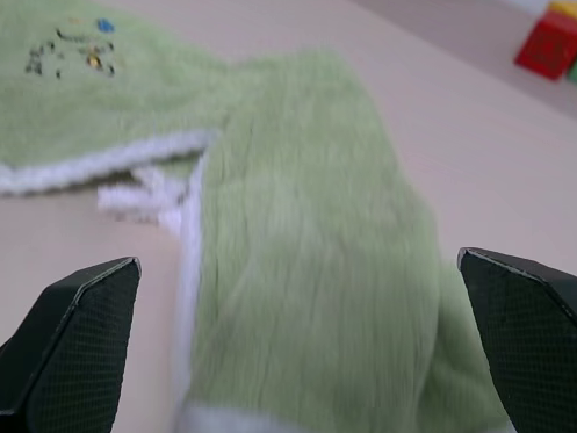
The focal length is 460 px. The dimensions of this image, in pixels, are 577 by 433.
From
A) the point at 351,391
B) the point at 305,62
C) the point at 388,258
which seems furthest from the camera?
the point at 305,62

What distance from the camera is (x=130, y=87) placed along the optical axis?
26.1 centimetres

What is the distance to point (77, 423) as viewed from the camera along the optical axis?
0.065m

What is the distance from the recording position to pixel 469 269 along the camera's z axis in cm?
10.3

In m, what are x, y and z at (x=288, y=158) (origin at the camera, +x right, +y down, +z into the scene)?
(0.000, -0.027, 0.214)

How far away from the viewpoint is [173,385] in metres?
0.137

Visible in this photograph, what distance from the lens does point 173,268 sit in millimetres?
176

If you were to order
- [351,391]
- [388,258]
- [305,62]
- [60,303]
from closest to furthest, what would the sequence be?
[60,303] → [351,391] → [388,258] → [305,62]

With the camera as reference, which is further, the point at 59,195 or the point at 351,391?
the point at 59,195

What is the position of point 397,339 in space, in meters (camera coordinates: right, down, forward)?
(0.036, 0.040, 0.151)

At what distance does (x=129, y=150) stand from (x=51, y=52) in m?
0.123

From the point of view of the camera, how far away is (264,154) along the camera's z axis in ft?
0.702

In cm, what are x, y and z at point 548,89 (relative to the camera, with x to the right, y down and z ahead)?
(20.9, -10.2, 38.7)

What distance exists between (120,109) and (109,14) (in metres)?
0.131

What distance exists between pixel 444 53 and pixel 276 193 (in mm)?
271

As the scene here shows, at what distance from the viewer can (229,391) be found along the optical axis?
13.3 centimetres

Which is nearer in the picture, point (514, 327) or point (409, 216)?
point (514, 327)

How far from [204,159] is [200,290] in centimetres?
7.1

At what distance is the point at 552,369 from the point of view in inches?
2.86

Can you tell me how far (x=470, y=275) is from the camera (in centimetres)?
10.3

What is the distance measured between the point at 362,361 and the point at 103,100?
0.192 m

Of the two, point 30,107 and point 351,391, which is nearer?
point 351,391

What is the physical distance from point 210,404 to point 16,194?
0.130m
